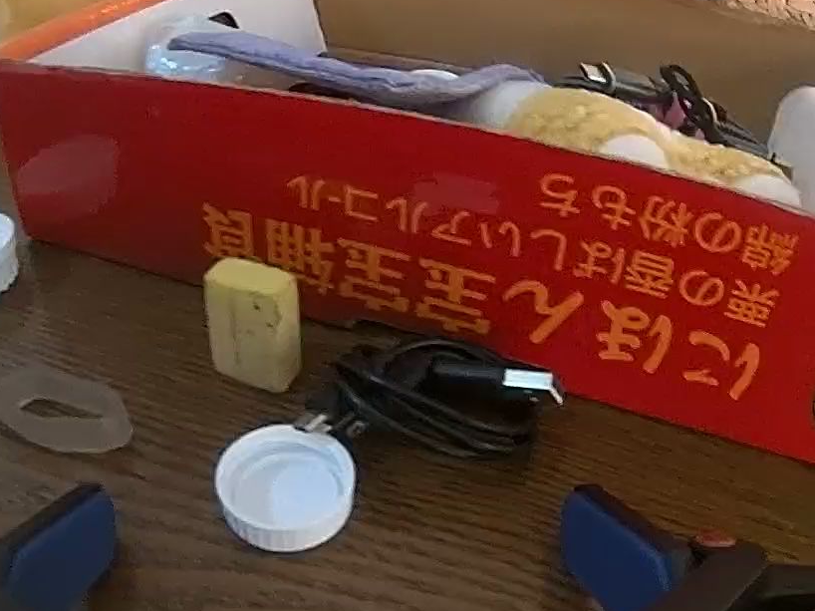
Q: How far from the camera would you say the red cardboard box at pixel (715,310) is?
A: Approximately 15.6 cm.
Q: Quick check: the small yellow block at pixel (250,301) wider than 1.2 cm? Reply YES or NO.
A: YES.
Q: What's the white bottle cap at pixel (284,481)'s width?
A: Just about 3.0 cm.
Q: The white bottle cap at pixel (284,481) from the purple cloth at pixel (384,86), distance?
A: Roughly 11.3 cm in a straight line.
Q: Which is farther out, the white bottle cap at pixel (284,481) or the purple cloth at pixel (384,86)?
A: I'd go with the purple cloth.
